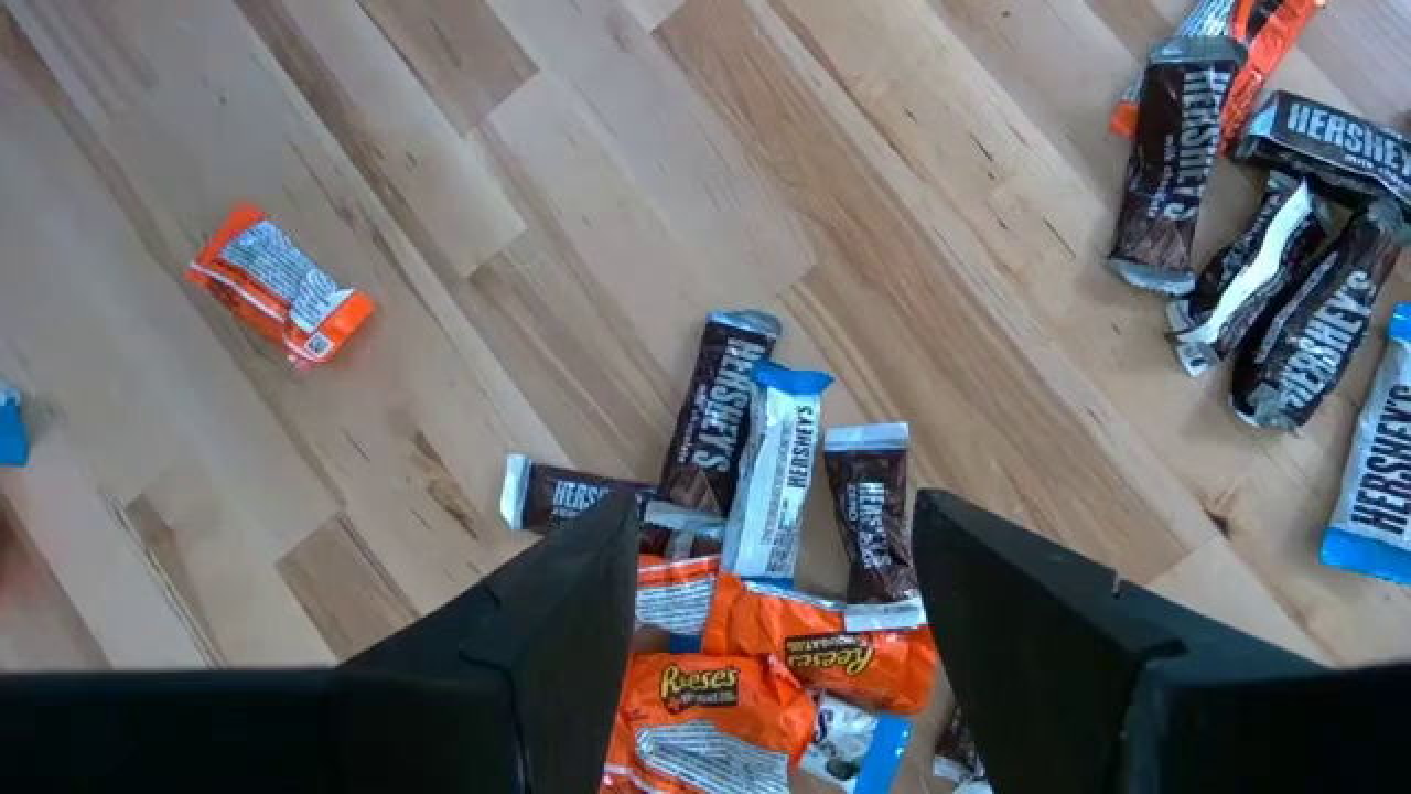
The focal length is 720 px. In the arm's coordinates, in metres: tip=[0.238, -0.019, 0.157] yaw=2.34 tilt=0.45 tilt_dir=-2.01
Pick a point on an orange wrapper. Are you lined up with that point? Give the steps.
Orange wrapper: pixel (874, 664)
Going straight down, the gripper lands at: (820, 476)
Gap right in the image ≈ 0.019 m
Gap up in the image ≈ -0.068 m
Image right, in the arm's axes = (cos(yaw), sin(yaw)) = (cos(2.34), sin(2.34)) = (-0.696, 0.718)
Image up, in the arm's axes = (-sin(yaw), cos(yaw)) = (-0.718, -0.696)
Move = gap right * image right + gap up * image up = 0.019 * (-0.696, 0.718) + (-0.068) * (-0.718, -0.696) = (0.036, 0.061) m
Goal = tip + move = (0.238, -0.019) + (0.036, 0.061) = (0.274, 0.042) m
Distance to move = sqrt(0.036^2 + 0.061^2) = 0.071 m
Lined up (within 0.02 m)? 0.071 >= 0.02, so no
